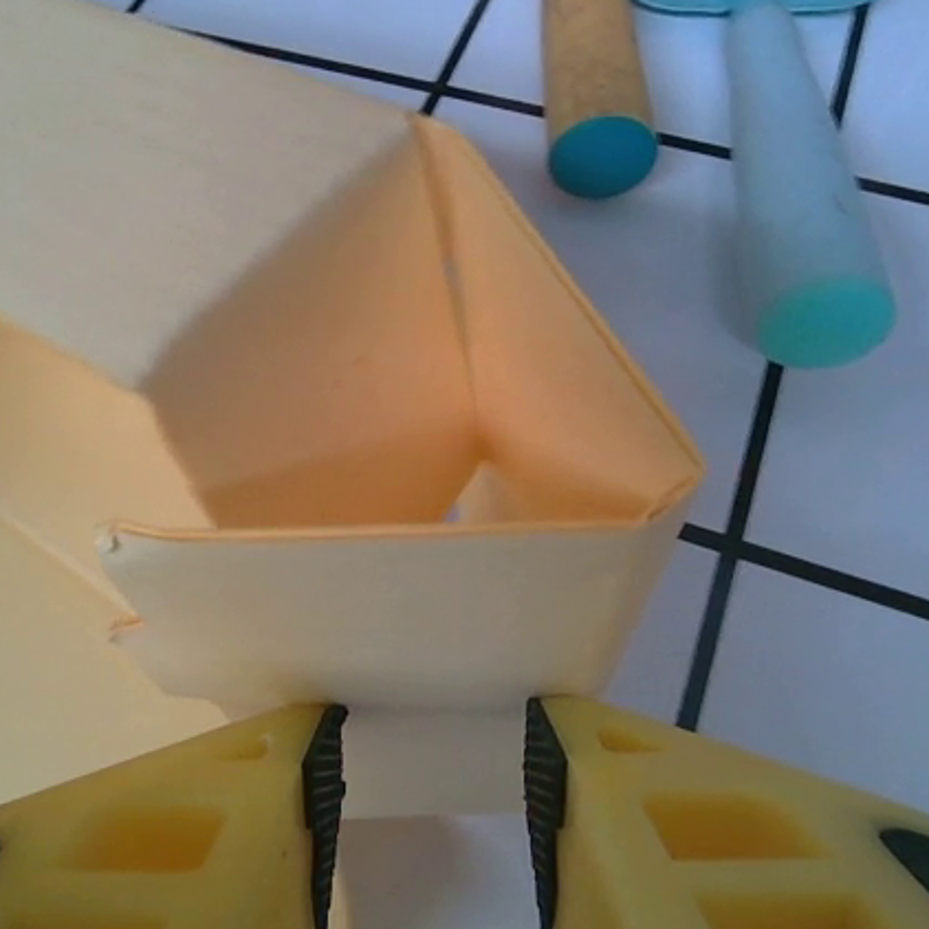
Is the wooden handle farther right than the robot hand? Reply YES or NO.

YES

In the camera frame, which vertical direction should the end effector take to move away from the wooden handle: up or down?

Down

